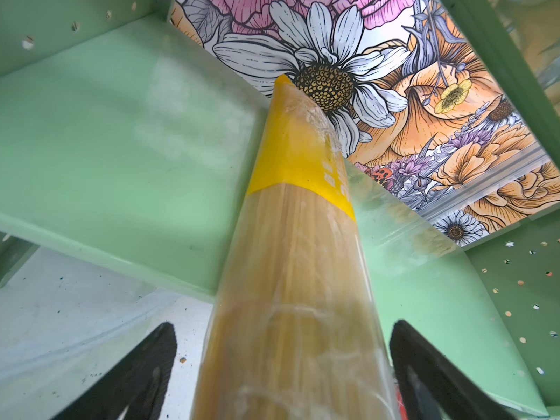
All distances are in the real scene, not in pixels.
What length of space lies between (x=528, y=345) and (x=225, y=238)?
15.44 inches

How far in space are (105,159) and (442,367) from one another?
14.9 centimetres

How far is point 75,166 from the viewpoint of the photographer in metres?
0.099

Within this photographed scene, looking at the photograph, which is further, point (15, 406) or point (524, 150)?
point (524, 150)

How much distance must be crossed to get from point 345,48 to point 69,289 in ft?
1.321

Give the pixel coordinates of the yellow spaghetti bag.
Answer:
(295,254)

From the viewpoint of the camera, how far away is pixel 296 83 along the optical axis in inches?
14.35

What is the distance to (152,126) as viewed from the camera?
5.23 inches

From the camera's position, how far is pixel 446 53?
14.19 inches

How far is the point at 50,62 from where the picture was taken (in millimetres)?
115

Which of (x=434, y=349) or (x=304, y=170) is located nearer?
(x=434, y=349)

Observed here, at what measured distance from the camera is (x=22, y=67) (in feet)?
0.347

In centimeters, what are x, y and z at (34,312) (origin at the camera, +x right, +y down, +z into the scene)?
(-16.2, 6.3, 16.2)

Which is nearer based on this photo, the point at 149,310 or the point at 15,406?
the point at 15,406

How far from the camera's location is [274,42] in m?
0.316

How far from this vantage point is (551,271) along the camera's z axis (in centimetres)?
29.2

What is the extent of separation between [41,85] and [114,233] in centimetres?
7.5

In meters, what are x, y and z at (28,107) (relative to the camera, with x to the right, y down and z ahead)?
(-0.105, -0.040, 0.099)
